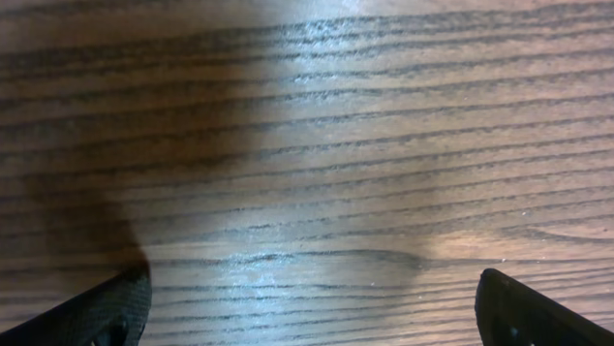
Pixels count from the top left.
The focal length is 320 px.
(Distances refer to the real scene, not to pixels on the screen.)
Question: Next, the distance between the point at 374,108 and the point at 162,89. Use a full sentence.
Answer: The estimated distance from the point at 162,89 to the point at 374,108 is 2.4 in.

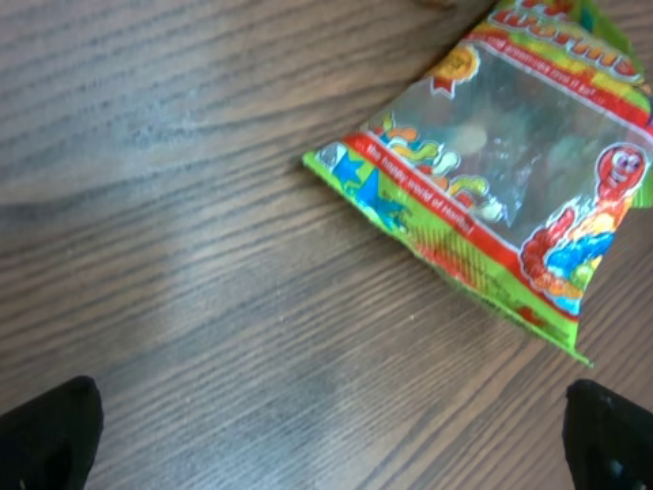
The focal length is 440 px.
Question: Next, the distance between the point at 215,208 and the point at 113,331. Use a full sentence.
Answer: The estimated distance from the point at 113,331 to the point at 215,208 is 2.3 in.

